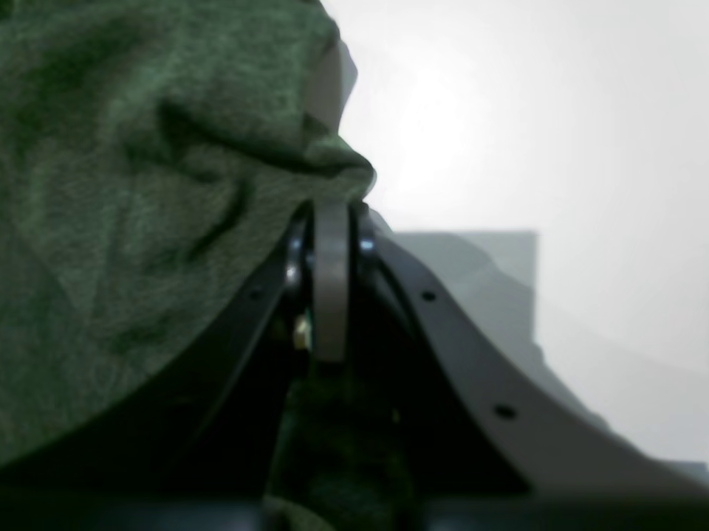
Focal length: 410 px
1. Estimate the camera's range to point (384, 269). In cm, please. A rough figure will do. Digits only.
9
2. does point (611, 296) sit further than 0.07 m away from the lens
Yes
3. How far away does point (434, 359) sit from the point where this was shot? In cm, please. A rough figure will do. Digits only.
7
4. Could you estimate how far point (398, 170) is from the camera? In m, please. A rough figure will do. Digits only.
0.11
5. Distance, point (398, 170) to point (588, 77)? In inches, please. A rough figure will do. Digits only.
2
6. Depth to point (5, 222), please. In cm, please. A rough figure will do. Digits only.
14
